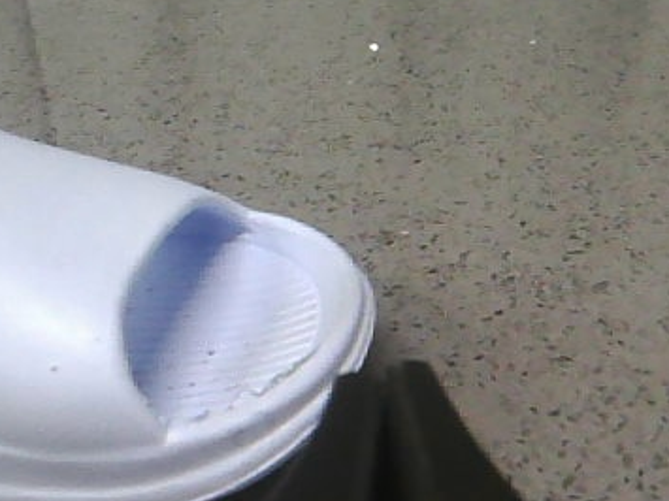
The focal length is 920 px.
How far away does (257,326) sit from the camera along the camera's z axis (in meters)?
0.219

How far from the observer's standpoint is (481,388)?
22.1 centimetres

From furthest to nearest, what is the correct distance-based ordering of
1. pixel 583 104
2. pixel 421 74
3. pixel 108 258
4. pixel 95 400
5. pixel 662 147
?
1. pixel 421 74
2. pixel 583 104
3. pixel 662 147
4. pixel 108 258
5. pixel 95 400

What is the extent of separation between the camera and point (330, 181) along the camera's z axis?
1.023ft

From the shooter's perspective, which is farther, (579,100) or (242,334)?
(579,100)

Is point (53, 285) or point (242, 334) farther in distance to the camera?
point (242, 334)

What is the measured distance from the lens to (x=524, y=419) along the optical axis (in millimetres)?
212

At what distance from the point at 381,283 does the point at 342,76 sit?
0.155m

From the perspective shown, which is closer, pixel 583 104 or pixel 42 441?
pixel 42 441

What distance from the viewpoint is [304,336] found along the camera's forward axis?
20.6 centimetres

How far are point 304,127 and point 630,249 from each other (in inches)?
5.40

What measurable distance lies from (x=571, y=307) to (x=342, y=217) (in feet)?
0.266

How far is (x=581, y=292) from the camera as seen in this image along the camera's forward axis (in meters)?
0.251

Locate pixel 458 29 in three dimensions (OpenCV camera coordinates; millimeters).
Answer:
(59, -106, 432)

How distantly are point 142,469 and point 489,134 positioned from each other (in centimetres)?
19.9

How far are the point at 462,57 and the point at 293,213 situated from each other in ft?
0.485

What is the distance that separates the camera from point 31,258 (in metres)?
0.194

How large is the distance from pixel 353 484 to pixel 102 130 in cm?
29.3

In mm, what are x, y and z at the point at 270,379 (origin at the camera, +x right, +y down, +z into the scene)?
(-13, 26, 193)

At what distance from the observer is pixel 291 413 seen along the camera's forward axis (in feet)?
0.602

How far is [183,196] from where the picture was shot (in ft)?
0.745

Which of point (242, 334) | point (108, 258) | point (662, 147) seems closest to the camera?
point (108, 258)

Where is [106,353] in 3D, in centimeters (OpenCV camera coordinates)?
(-4.3, 1.9, 17.9)
